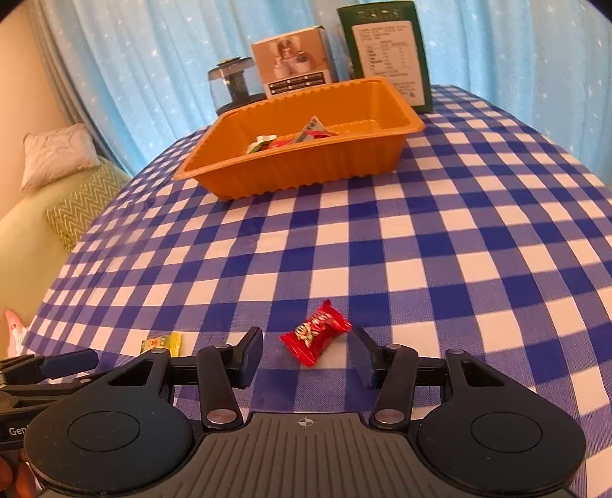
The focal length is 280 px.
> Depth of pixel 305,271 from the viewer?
~22.5 cm
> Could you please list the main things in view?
Wrapped candies, basket, boxes, table, curtain, sofa, gripper
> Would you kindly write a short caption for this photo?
A robotic gripper reaches toward a small wrapped item on a checkered tablecloth.
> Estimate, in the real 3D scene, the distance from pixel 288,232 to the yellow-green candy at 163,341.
~14.7 cm
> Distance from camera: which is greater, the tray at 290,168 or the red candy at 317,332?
The tray
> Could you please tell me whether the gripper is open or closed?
It is open.
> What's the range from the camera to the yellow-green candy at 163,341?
~19.6 cm
